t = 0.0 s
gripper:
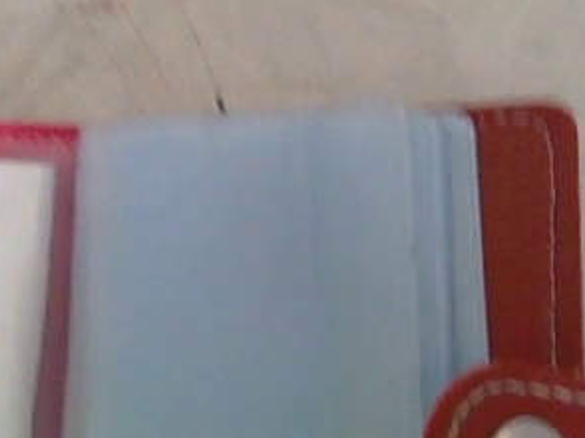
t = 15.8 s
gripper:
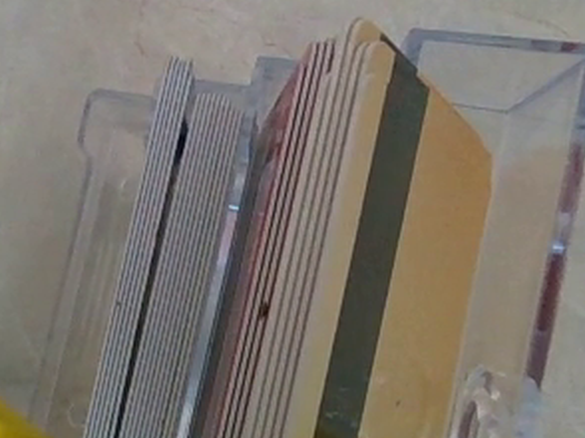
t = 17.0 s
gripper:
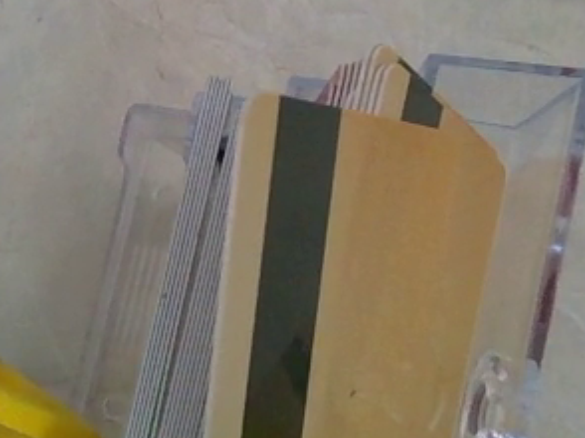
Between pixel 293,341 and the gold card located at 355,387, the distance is 1.5 centimetres.
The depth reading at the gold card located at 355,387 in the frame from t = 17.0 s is 10.7 centimetres.
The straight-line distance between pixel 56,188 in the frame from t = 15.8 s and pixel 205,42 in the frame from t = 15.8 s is 5.8 centimetres.
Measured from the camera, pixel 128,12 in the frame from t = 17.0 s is 23.7 centimetres away.
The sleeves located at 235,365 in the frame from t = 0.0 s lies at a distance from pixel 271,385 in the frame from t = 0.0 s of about 0.7 centimetres.
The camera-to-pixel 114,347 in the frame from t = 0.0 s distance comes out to 13.7 centimetres.
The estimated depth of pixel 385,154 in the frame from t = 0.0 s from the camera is 13.9 centimetres.
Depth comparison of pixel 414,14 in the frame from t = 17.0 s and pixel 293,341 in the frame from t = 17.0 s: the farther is pixel 414,14 in the frame from t = 17.0 s.
